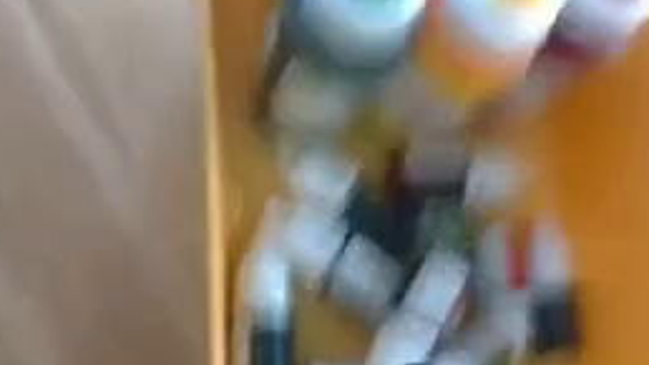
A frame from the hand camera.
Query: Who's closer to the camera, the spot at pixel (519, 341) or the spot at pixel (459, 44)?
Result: spot at pixel (459, 44)
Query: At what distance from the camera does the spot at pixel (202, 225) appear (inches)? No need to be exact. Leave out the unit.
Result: 10
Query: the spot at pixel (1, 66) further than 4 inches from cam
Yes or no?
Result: yes
